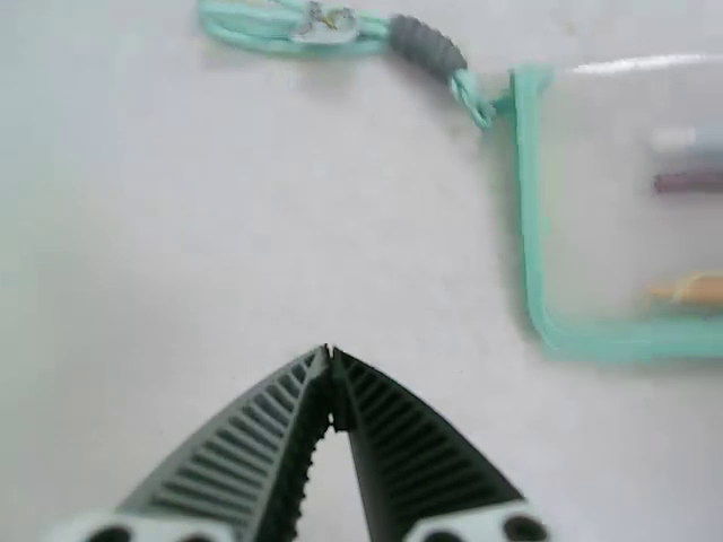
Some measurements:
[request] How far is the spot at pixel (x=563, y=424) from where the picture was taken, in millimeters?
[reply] 262
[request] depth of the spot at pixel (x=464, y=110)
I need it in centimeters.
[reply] 25.7
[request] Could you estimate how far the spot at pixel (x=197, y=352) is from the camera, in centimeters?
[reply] 29.9
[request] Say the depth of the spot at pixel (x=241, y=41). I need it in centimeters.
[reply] 27.1
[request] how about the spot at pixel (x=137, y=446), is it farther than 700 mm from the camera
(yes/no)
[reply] no
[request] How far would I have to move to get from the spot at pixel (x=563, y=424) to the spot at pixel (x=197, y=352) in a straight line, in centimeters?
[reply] 20.5
